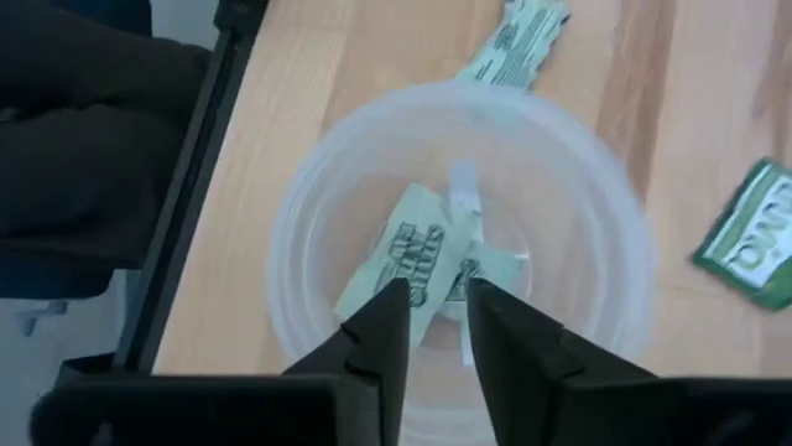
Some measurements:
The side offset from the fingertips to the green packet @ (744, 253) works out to twelve centimetres right.
